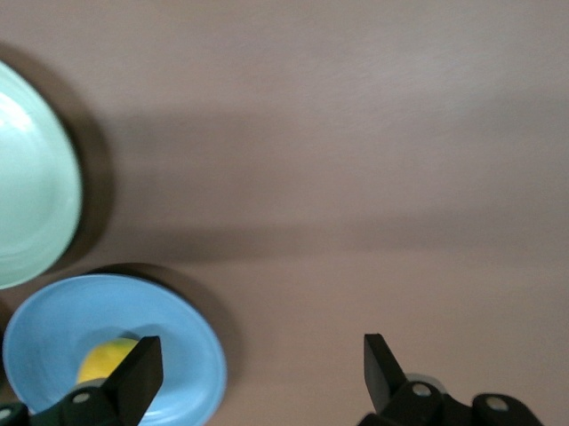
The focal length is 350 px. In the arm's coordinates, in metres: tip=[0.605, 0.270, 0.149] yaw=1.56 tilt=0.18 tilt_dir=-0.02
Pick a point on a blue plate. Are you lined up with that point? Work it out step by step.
Blue plate: at (80, 312)
Spot straight below the gripper: (272, 232)
Gap right in the picture ≈ -0.180 m
Gap up in the picture ≈ -0.073 m
Picture right, in the arm's axes = (cos(yaw), sin(yaw)) = (cos(1.56), sin(1.56)) = (0.011, 1.000)
Picture up, in the arm's axes = (-sin(yaw), cos(yaw)) = (-1.000, 0.011)
Move = gap right × picture right + gap up × picture up = -0.180 × (0.011, 1.000) + (-0.073) × (-1.000, 0.011) = (0.071, -0.181) m
New position = tip + move = (0.605, 0.270) + (0.071, -0.181) = (0.676, 0.089) m
Distance to move = √(0.071² + (-0.181)²) = 0.194 m
Lined up (within 0.02 m)? 0.194 ≥ 0.02, so no
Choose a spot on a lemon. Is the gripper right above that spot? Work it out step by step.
Lemon: at (103, 358)
Spot straight below the gripper: (272, 232)
Gap right in the picture ≈ -0.149 m
Gap up in the picture ≈ -0.101 m
Picture right, in the arm's axes = (cos(yaw), sin(yaw)) = (cos(1.56), sin(1.56)) = (0.011, 1.000)
Picture up, in the arm's axes = (-sin(yaw), cos(yaw)) = (-1.000, 0.011)
Move = gap right × picture right + gap up × picture up = -0.149 × (0.011, 1.000) + (-0.101) × (-1.000, 0.011) = (0.099, -0.150) m
New position = tip + move = (0.605, 0.270) + (0.099, -0.150) = (0.704, 0.120) m
Distance to move = √(0.099² + (-0.150)²) = 0.180 m
Lined up (within 0.02 m)? 0.180 ≥ 0.02, so no
